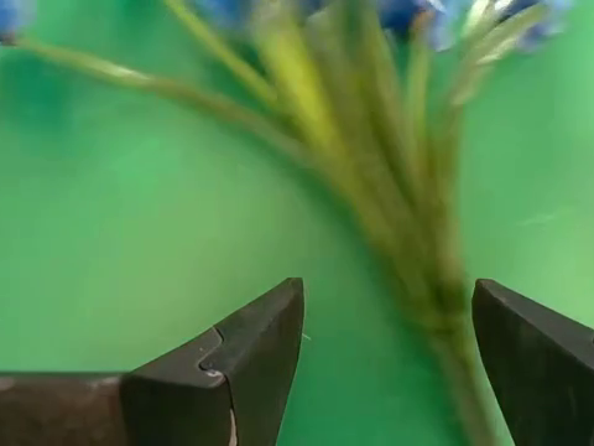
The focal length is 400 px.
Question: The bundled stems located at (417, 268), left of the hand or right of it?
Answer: Right, as far as I can tell.

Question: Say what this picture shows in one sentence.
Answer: A blurry bunch of green and yellowish stems with blue flower-like tops lies against a green surface, with two dark gripper fingers in the foreground.

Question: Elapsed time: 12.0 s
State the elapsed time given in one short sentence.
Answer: The elapsed time is 12.0 s.

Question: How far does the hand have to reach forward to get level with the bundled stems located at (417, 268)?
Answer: Roughly 11 millimetres ahead of the tips.

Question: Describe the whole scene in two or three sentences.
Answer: A bundle of green and yellowish stems fans out toward blue, flower-like shapes at the top edge of the view, all against a plain green surface. Two dark gripper fingers reach in from the bottom left and bottom right, with the lower part of the stems near the right one. The stems and background are out of focus.

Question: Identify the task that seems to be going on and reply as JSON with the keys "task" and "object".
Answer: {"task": "possibly reaching to grasp or having just released the bunch", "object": "bunch of stems with blue flower-like tops"}

